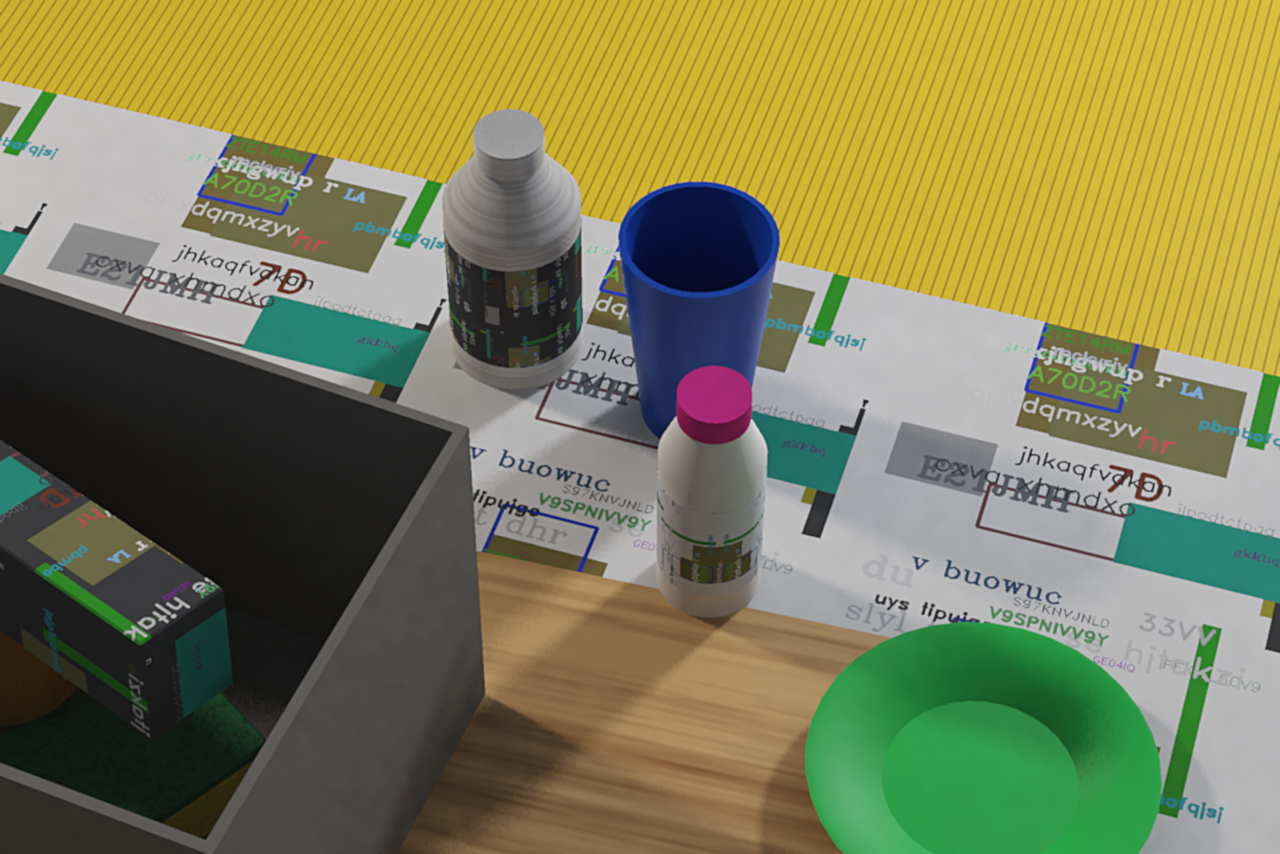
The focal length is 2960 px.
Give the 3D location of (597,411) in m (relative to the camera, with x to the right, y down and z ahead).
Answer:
(-0.019, -0.007, 1.321)

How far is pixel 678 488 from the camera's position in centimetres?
118.7

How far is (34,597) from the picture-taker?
106.9 cm

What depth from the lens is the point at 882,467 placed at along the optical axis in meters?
1.300

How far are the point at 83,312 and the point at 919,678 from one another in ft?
1.208

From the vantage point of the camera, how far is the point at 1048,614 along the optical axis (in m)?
1.249

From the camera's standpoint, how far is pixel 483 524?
127.9 centimetres

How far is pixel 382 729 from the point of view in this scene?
3.617 ft

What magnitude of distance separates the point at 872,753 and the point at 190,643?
0.295 metres

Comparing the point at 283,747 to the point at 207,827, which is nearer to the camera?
the point at 283,747

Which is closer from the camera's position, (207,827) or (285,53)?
(207,827)

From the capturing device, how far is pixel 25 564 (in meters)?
1.061

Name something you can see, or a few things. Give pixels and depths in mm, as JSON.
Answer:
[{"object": "cup", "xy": [694, 258], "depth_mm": 1287}]

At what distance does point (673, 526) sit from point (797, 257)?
1.025 meters

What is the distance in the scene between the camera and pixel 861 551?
1270 mm

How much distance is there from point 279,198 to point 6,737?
0.346 meters

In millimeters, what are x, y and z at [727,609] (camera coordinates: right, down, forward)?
(37, 77, 1243)

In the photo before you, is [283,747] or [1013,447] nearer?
[283,747]
